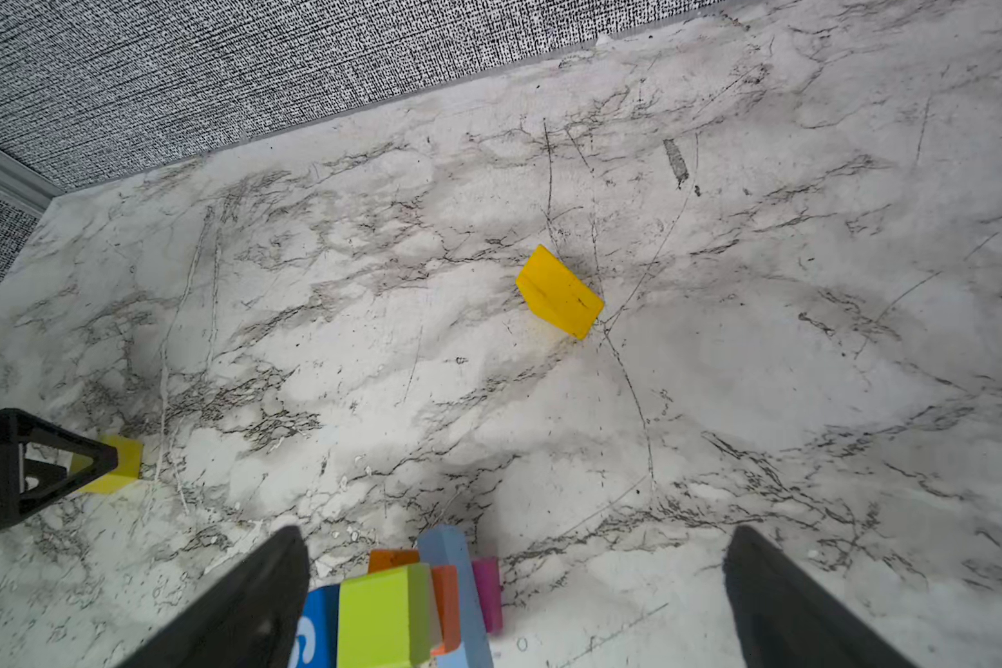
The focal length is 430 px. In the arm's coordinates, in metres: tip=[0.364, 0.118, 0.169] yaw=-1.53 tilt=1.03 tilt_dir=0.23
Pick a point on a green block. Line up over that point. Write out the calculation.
Green block: pixel (383, 601)
Spot straight below the gripper: (603, 569)
Gap right in the picture ≈ -0.071 m
Gap up in the picture ≈ -0.010 m
Picture right, in the arm's axes = (cos(yaw), sin(yaw)) = (cos(-1.53), sin(-1.53)) = (0.041, -0.999)
Picture up, in the arm's axes = (-sin(yaw), cos(yaw)) = (0.999, 0.041)
Move = gap right × picture right + gap up × picture up = -0.071 × (0.041, -0.999) + (-0.010) × (0.999, 0.041) = (-0.013, 0.071) m
New position = tip + move = (0.364, 0.118) + (-0.013, 0.071) = (0.351, 0.189) m
Length of the move = √((-0.013)² + 0.071²) = 0.072 m
Already lined up (within 0.02 m)? 0.072 ≥ 0.02, so no
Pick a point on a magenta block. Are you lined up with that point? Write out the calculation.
Magenta block: pixel (486, 569)
Spot straight below the gripper: (603, 569)
Gap right in the picture ≈ -0.059 m
Gap up in the picture ≈ 0.000 m
Picture right, in the arm's axes = (cos(yaw), sin(yaw)) = (cos(-1.53), sin(-1.53)) = (0.041, -0.999)
Picture up, in the arm's axes = (-sin(yaw), cos(yaw)) = (0.999, 0.041)
Move = gap right × picture right + gap up × picture up = -0.059 × (0.041, -0.999) + 0.000 × (0.999, 0.041) = (-0.002, 0.059) m
New position = tip + move = (0.364, 0.118) + (-0.002, 0.059) = (0.362, 0.177) m
Length of the move = √((-0.002)² + 0.059²) = 0.059 m
Lined up (within 0.02 m)? 0.059 ≥ 0.02, so no
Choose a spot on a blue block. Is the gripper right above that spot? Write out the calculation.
Blue block: pixel (443, 542)
Spot straight below the gripper: (603, 569)
Gap right in the picture ≈ -0.071 m
Gap up in the picture ≈ 0.011 m
Picture right, in the arm's axes = (cos(yaw), sin(yaw)) = (cos(-1.53), sin(-1.53)) = (0.041, -0.999)
Picture up, in the arm's axes = (-sin(yaw), cos(yaw)) = (0.999, 0.041)
Move = gap right × picture right + gap up × picture up = -0.071 × (0.041, -0.999) + 0.011 × (0.999, 0.041) = (0.008, 0.071) m
New position = tip + move = (0.364, 0.118) + (0.008, 0.071) = (0.372, 0.189) m
Length of the move = √(0.008² + 0.071²) = 0.071 m
Lined up (within 0.02 m)? 0.071 ≥ 0.02, so no
